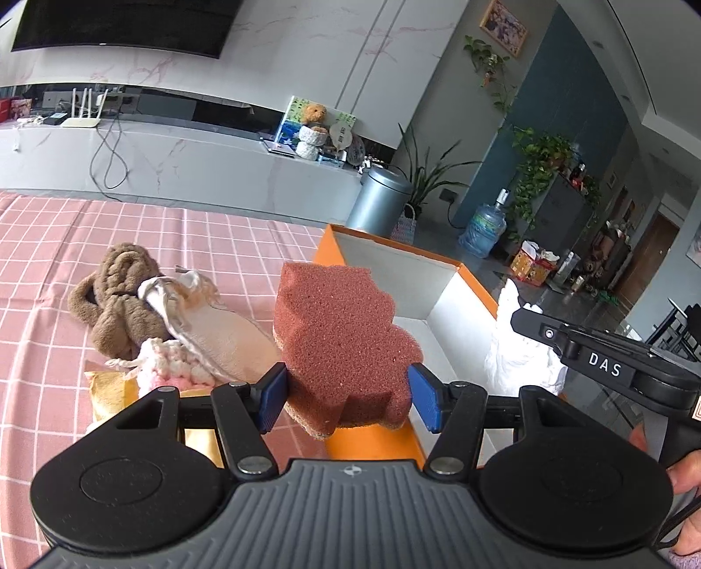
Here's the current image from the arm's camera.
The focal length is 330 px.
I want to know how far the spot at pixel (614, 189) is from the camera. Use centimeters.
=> Approx. 324.8 cm.
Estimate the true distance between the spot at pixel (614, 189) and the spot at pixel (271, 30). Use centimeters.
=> Approx. 452.7 cm.
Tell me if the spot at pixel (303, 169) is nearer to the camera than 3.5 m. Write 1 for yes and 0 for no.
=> 1
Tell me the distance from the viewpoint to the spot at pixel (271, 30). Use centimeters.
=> Approx. 117.4 cm.
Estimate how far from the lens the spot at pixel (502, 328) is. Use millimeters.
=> Approx. 215 mm.
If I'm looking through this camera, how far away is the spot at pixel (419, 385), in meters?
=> Approx. 0.126 m.
